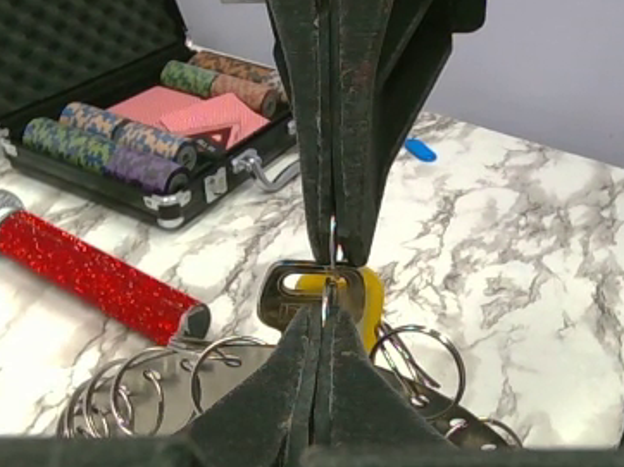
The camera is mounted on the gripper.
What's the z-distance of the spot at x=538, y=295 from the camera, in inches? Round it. 21 in
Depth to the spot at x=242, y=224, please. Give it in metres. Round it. 0.61 m
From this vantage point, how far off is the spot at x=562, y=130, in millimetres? 790 mm
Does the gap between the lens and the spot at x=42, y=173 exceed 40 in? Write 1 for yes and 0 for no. 0
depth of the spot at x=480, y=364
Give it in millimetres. 476 mm
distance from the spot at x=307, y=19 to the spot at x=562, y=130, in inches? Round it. 28 in
